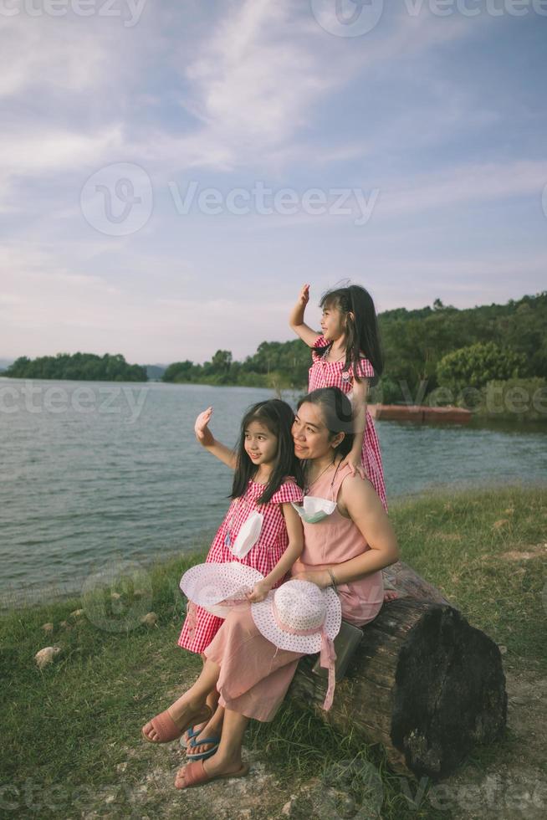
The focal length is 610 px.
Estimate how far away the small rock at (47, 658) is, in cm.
523.0
